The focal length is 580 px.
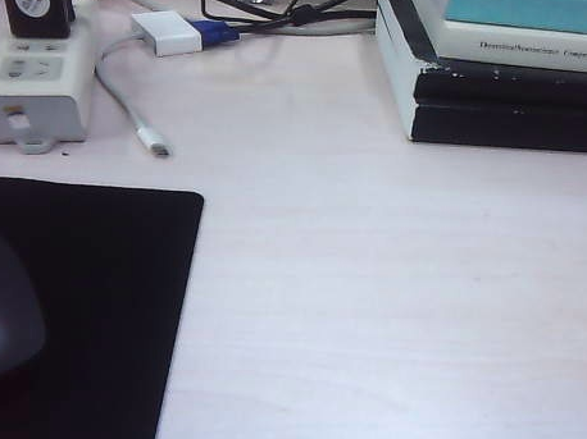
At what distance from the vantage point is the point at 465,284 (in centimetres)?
29.7

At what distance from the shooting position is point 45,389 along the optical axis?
23.1cm

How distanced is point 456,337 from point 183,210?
0.532ft

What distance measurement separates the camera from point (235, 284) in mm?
286

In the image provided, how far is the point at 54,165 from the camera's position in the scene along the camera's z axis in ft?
1.174

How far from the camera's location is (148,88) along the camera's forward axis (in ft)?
1.461

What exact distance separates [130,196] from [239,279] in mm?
88

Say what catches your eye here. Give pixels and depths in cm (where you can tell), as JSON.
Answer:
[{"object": "white power strip", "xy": [36, 85], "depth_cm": 36.1}, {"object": "loose white cable", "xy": [127, 114]}]

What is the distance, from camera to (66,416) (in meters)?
0.222

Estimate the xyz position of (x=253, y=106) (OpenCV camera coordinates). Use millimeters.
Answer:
(-29, -83, 436)

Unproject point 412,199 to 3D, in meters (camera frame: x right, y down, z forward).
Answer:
(0.074, -0.013, 0.357)

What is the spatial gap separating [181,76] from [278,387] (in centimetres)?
30.2

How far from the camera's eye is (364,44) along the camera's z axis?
555mm

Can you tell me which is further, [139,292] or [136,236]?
[136,236]

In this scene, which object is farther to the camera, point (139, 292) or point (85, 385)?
point (139, 292)

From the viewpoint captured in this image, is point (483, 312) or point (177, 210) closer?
point (483, 312)

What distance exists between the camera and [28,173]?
350 millimetres

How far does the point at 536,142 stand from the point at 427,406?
0.255 m
